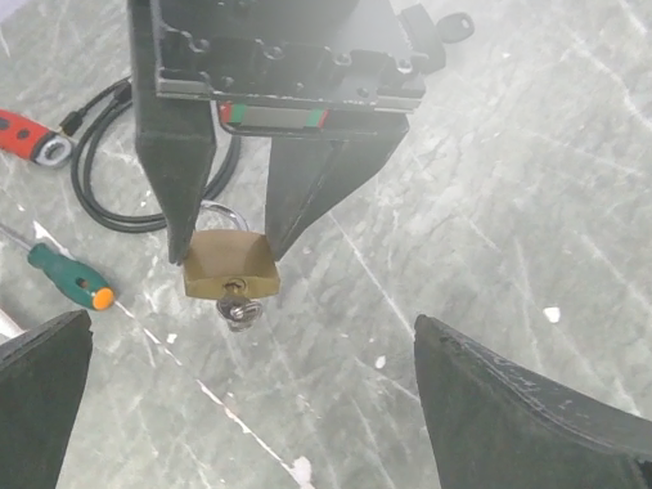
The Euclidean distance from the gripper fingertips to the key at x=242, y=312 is 6.1 centimetres.
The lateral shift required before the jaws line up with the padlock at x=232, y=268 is 1.0 centimetres left.
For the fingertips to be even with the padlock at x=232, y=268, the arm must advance 5.1 centimetres.
